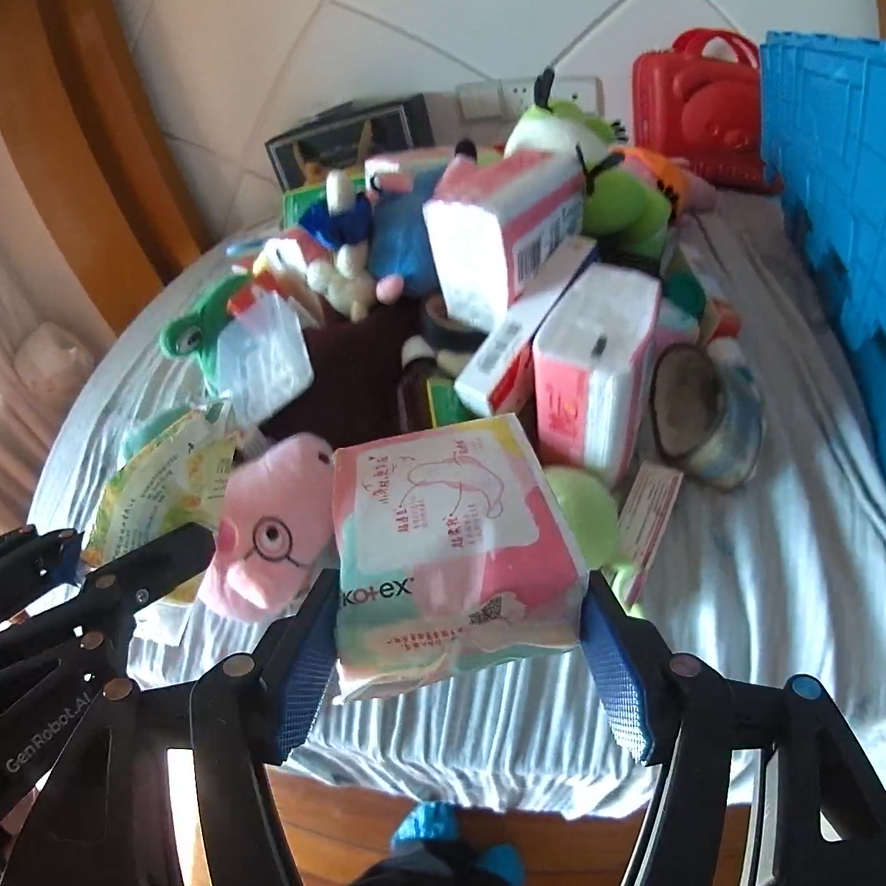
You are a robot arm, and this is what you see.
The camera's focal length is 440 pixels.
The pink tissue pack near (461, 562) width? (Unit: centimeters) Somewhere near 6.2 cm.
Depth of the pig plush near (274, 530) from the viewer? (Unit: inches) Roughly 8.4 in from the viewpoint.
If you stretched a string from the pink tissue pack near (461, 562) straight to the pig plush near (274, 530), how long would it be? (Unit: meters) Roughly 0.142 m in a straight line.
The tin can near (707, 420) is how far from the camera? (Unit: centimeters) Estimated at 22.9 cm.
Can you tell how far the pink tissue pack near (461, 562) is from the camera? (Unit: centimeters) 11.2 cm or so.
